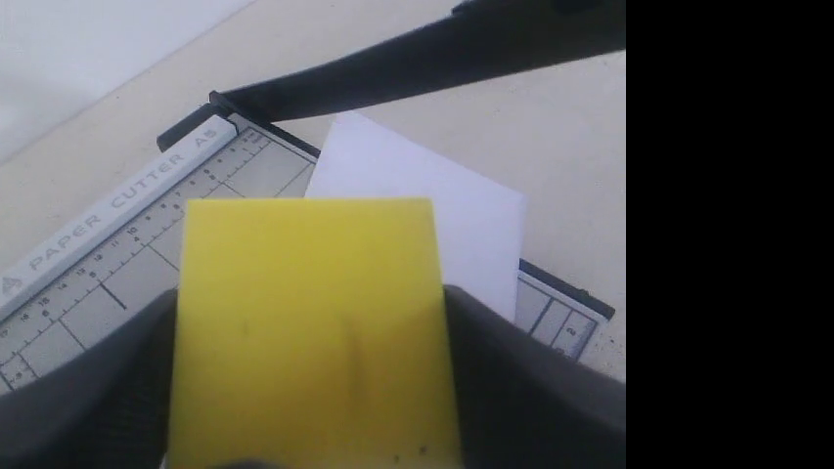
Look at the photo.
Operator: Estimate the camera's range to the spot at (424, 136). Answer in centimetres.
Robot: 32.0 centimetres.
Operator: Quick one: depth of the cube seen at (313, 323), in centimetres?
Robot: 10.9 centimetres.
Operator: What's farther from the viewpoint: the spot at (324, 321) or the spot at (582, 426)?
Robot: The spot at (324, 321).
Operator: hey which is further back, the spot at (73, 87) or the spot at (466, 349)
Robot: The spot at (73, 87).
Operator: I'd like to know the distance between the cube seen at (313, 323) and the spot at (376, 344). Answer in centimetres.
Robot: 1.5 centimetres.
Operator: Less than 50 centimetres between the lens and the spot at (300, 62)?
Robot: Yes.
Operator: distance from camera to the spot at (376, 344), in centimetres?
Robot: 10.9 centimetres.
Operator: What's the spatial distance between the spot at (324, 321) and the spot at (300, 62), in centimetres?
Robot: 30.7 centimetres.
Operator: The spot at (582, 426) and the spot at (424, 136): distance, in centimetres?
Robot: 27.1 centimetres.
